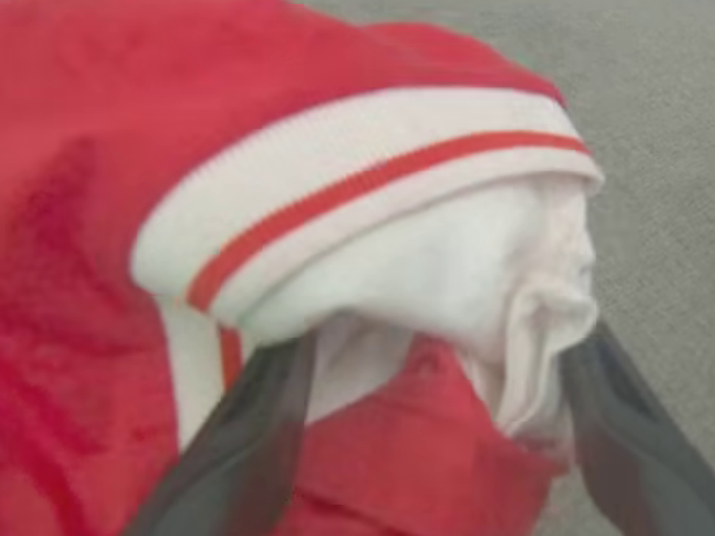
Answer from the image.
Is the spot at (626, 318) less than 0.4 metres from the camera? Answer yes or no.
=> Yes
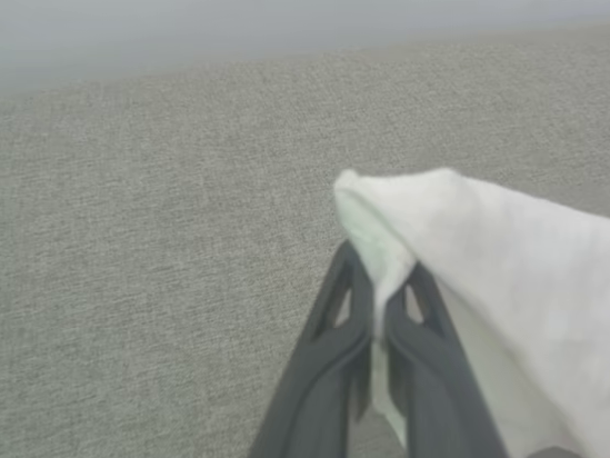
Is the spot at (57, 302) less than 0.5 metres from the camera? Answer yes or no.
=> Yes
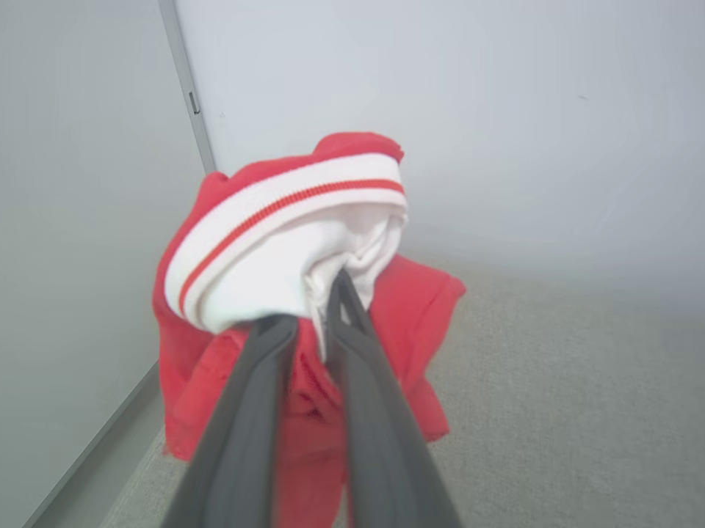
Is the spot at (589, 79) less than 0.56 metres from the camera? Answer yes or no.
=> Yes
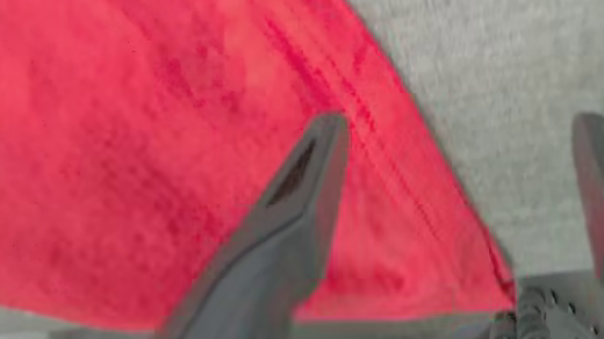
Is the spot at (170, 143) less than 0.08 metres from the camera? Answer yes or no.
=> No
